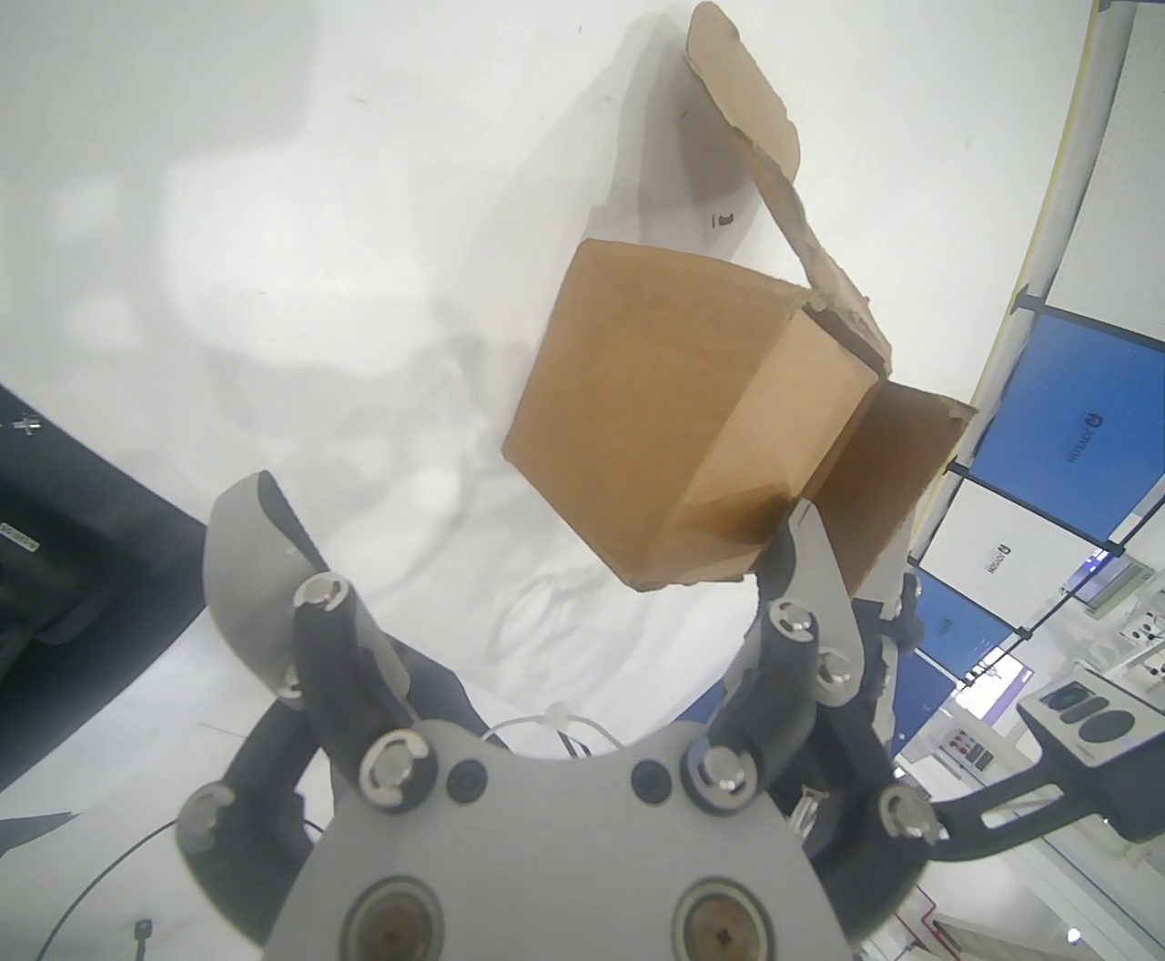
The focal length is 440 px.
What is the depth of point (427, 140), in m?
0.108
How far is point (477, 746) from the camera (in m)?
0.062
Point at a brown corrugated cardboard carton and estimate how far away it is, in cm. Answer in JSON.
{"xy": [693, 395], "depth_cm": 11.0}
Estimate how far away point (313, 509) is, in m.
0.144
